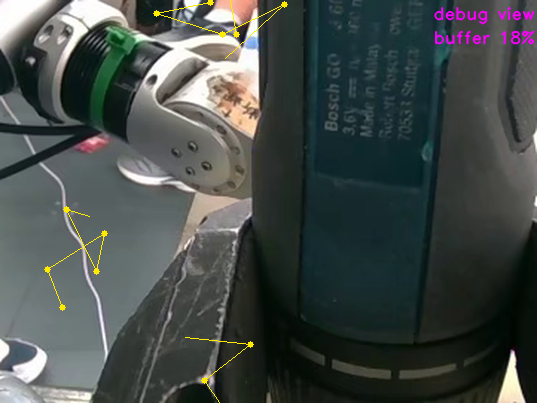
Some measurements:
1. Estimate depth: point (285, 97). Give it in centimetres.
about 6.6 cm
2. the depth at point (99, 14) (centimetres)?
about 30.3 cm
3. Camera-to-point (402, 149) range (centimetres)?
about 6.3 cm
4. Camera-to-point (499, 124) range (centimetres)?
about 6.2 cm
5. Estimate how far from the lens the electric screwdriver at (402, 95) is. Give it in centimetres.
about 6.1 cm
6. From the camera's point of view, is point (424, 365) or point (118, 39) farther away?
point (118, 39)
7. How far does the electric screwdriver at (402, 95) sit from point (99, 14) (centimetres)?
about 27.6 cm
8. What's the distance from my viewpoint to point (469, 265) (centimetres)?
about 6.9 cm
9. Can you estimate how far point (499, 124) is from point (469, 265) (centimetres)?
about 1.8 cm
